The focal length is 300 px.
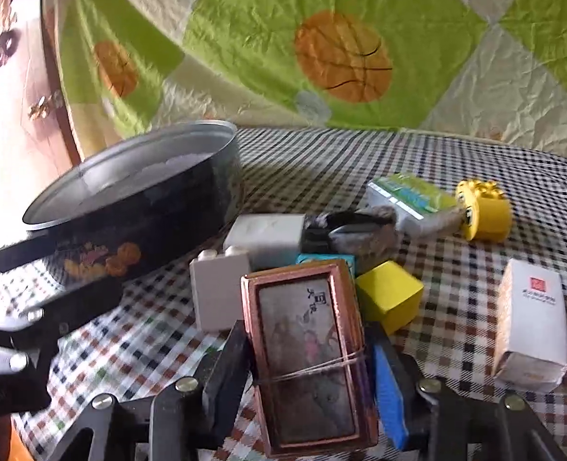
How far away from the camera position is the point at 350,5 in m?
0.344

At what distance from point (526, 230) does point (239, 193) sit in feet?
0.922

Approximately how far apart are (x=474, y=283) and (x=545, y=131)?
1.280ft

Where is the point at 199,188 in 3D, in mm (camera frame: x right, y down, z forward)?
(-67, -34, 229)

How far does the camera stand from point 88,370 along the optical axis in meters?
0.146

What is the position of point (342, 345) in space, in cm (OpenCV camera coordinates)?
(2.0, 4.0, 9.5)

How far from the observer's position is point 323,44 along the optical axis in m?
0.401

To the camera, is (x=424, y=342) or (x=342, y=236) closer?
(x=424, y=342)

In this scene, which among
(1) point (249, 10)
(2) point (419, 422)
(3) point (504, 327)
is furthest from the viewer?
(1) point (249, 10)

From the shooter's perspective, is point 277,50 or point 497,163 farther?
point 277,50

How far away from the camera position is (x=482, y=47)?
304 millimetres

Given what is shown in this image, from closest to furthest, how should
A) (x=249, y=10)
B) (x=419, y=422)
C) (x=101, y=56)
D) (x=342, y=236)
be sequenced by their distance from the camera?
(x=419, y=422) < (x=342, y=236) < (x=249, y=10) < (x=101, y=56)

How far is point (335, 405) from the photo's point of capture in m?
0.087

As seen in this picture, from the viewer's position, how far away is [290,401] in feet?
0.296

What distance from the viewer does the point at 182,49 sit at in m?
0.491

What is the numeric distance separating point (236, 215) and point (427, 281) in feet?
0.595

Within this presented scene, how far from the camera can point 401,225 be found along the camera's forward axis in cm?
22.2

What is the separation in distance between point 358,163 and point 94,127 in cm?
73.5

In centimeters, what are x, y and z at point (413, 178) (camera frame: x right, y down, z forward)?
(11.9, -4.9, 25.0)

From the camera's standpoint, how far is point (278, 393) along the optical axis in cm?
9.2

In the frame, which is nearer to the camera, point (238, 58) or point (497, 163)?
point (497, 163)

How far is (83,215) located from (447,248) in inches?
10.77

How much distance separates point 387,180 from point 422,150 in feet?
0.587
